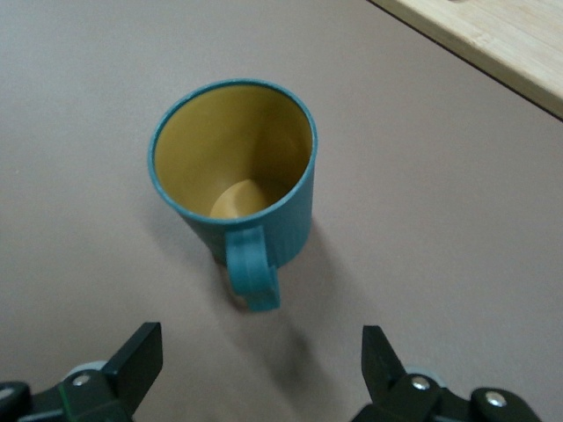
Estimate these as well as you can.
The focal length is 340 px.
> Estimate how far from the lens the cup is. Use centimeters. Use a full sentence.
The z-distance from the camera to the cup is 26.1 centimeters.
